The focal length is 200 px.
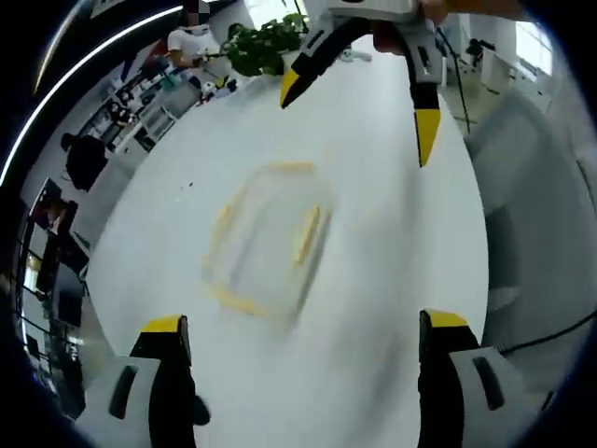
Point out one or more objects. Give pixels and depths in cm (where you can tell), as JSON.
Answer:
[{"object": "clear container", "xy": [266, 238]}, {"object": "white table", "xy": [373, 280], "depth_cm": 22.0}]

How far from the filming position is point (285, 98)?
0.630 feet

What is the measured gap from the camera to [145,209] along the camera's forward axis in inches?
17.45

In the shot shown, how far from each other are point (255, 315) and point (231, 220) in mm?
163

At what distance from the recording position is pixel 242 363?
0.203m

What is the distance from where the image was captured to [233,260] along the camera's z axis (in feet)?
0.924

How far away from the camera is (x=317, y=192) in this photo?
11.96 inches

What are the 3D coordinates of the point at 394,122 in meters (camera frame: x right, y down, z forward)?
(0.191, -0.216, 0.347)

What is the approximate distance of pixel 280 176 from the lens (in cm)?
34.2

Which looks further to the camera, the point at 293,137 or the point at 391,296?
the point at 293,137

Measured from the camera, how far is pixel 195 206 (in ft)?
1.214

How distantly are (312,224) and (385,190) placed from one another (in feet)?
0.400

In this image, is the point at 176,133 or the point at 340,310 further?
the point at 176,133

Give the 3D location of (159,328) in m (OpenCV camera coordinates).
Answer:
(-0.072, 0.052, 0.069)

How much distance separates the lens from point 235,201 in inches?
13.46

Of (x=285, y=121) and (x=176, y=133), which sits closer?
(x=285, y=121)

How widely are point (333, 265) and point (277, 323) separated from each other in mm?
101

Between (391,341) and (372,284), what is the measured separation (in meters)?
0.074
